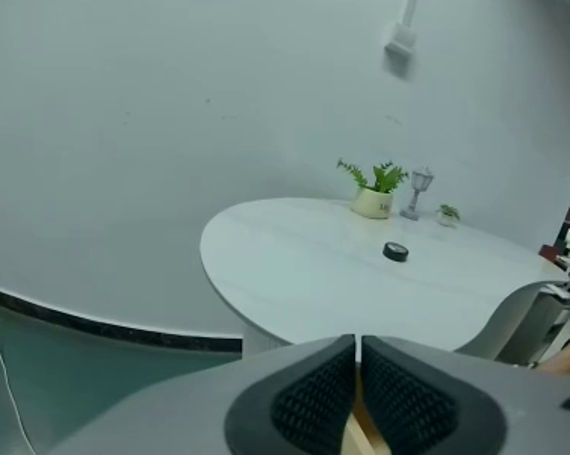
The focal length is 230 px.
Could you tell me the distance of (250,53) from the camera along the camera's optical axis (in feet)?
1.965

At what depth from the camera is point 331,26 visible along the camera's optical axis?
1.861ft

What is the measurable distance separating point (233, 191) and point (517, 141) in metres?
1.361

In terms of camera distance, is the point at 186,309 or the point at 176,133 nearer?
the point at 176,133

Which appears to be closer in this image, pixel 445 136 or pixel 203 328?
pixel 445 136

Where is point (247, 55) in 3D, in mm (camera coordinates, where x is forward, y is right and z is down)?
(600, -141, -498)

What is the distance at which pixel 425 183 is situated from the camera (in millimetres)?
664

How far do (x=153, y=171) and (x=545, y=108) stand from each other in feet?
6.222

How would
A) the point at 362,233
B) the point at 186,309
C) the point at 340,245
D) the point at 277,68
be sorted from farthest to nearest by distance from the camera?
the point at 186,309 → the point at 277,68 → the point at 362,233 → the point at 340,245

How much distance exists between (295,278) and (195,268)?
0.655m

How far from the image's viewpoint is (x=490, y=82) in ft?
2.020

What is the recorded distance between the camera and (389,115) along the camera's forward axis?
26.81 inches

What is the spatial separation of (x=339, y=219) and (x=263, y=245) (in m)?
0.254

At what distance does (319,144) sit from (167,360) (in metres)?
1.098

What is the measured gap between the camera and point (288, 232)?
0.435 meters

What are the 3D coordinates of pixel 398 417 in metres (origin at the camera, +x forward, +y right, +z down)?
(0.064, 0.037, 0.074)

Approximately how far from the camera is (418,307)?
25.8 centimetres

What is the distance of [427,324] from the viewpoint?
0.747 feet

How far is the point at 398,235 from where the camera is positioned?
0.523 meters

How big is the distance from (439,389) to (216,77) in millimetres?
792

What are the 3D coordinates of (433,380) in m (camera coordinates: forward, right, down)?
(0.052, 0.042, 0.049)

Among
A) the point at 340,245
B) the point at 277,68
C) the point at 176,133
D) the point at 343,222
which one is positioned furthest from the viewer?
the point at 176,133

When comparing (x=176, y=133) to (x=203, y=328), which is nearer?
(x=176, y=133)
